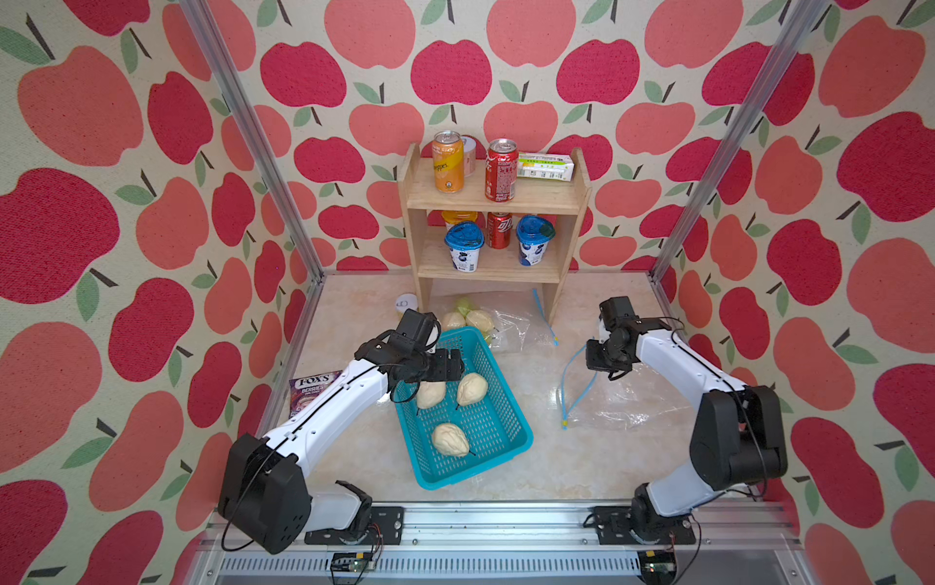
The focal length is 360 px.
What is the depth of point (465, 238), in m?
0.888
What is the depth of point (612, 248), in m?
1.205
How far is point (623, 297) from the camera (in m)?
0.754
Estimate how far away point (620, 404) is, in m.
0.929
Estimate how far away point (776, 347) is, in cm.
78.6
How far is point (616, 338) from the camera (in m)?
0.691
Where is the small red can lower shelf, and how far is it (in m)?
(498, 225), 0.921 m
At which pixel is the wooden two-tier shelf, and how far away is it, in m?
(500, 266), 0.955 m
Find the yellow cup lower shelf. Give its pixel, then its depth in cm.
(450, 218), 93.2 cm
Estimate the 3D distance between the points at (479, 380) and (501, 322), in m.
0.181
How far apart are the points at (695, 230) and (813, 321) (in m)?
0.472
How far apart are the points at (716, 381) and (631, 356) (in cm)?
17.2
